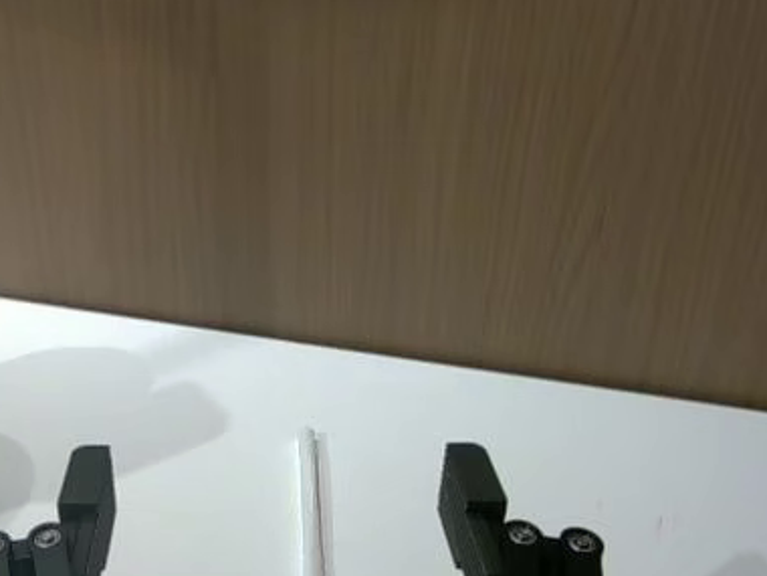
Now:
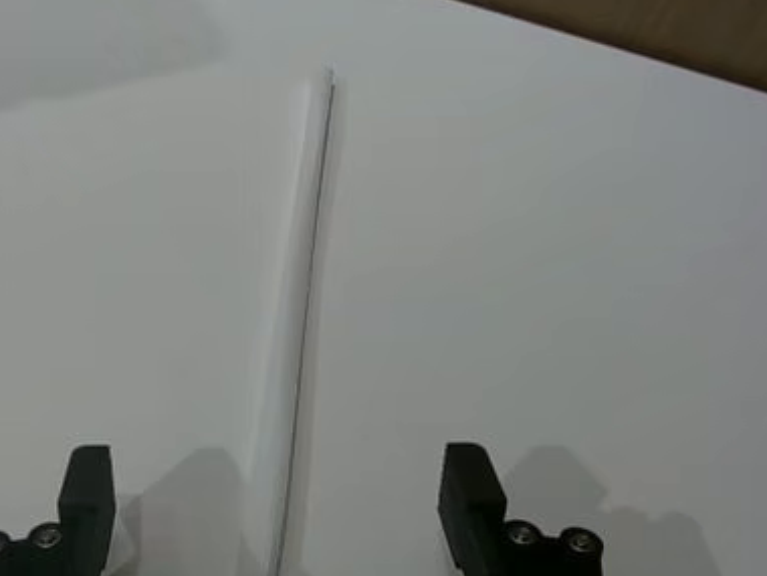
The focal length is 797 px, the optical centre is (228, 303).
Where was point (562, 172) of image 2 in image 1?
[505, 481]
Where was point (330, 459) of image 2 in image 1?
out of view
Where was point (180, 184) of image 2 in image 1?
[212, 537]
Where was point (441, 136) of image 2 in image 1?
[406, 467]
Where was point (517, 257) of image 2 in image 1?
hidden
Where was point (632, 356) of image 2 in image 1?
out of view
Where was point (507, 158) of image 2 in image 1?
hidden
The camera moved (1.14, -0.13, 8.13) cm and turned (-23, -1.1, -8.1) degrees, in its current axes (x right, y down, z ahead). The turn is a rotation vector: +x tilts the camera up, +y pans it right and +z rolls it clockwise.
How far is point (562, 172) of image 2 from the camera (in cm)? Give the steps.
Match in image 1: (505, 481)
Lens distortion: small
With the camera's turn undone = (505, 481) rotated by (23, 1.1, 8.1) degrees = (512, 196)
Parallax in x = 512 − 562 = -50 px
Pixels from centre = 512 − 228 = 284 px
Depth = (focal length × move right − pixels from centre × move ahead) / parallax = (797 × 1.14 − 284 × 8.13) / (-50) = (908.58 − 2308.92) / (-50) = -1400.34 / (-50) = 28.0 cm
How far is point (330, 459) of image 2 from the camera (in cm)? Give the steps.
Match in image 1: out of view, so can't triangulate
Estimated depth ≈ 20.5 cm
